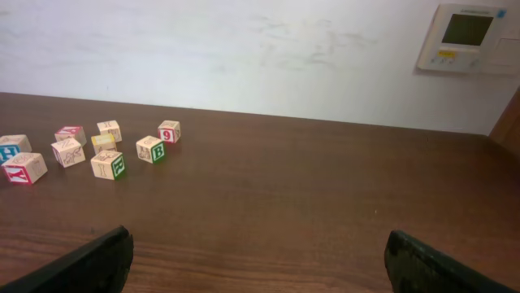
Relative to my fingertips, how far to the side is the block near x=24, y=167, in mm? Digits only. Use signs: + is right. -305
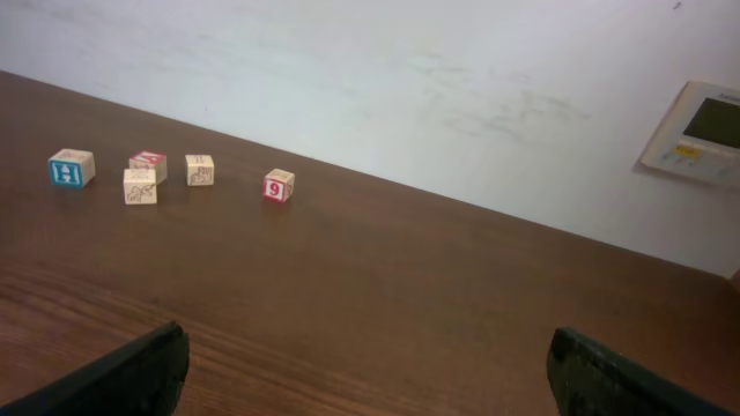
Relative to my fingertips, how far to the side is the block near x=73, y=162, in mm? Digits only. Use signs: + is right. -320
